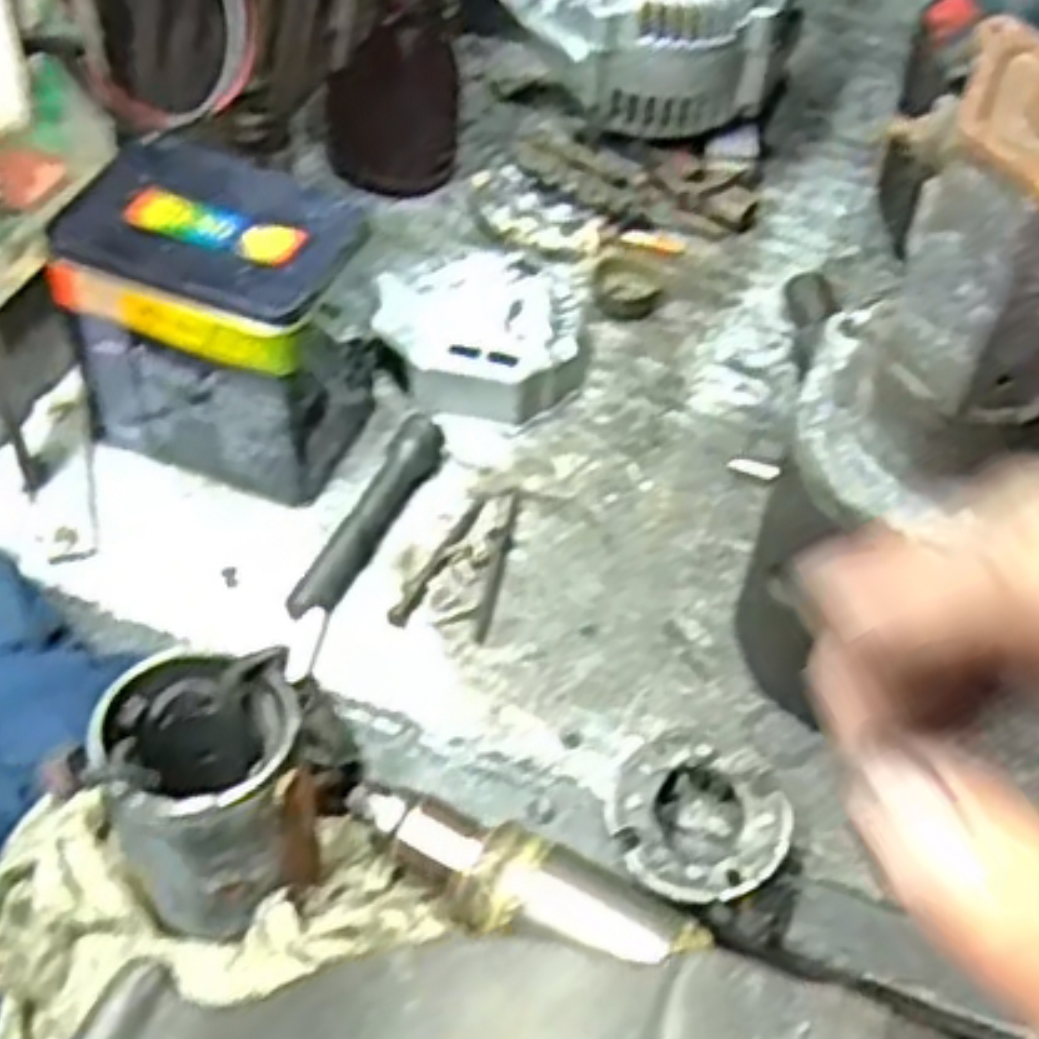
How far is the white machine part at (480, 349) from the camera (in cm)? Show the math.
Endpoints: (373, 332), (588, 333)
Physical size ~ 11.3 cm
Size in pixels = sqrt((588 - 373)**2 + (333 - 332)**2) = 215 px
Focal length ~ 1440 px
Distance from the camera = focal length * physical size / size in pixels = 1440 * 11.3 / 215 = 75.7 cm
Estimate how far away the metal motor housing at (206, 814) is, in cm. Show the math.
Endpoints: (193, 651), (193, 940)
Physical size ~ 11.1 cm
Size in pixels = 940 - 651 = 289 px
Distance from the camera = focal length * physical size / size in pixels = 1440 * 11.1 / 289 = 55.3 cm
